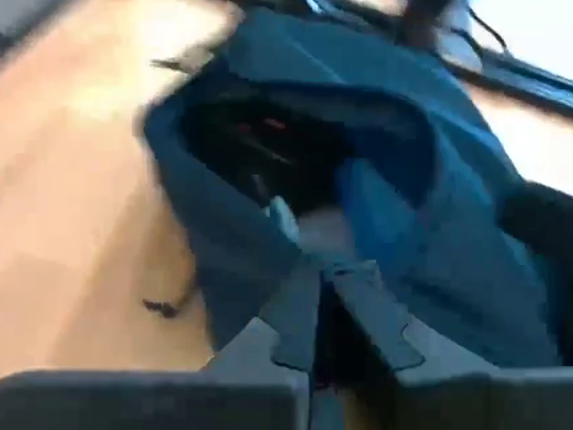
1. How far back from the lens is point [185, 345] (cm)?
The depth is 26.9 centimetres.
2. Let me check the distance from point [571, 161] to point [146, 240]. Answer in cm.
That's roughly 48.2 centimetres.
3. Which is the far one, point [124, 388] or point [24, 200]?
It would be point [24, 200].
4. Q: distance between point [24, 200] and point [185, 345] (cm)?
It's about 15.6 centimetres.
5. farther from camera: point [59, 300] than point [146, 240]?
nope
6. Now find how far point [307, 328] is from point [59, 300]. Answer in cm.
24.6 centimetres
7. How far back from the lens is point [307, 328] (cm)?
Somewhere near 7.1 centimetres.
